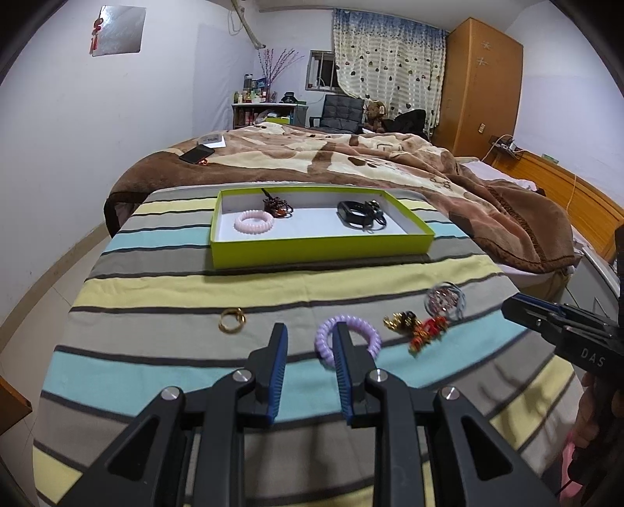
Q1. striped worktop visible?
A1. Yes

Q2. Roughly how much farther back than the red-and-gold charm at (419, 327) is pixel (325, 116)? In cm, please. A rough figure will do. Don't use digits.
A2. Two hundred five centimetres

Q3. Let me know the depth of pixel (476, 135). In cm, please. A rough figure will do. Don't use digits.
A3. One hundred forty centimetres

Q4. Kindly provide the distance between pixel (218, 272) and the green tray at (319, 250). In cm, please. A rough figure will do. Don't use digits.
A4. Eleven centimetres

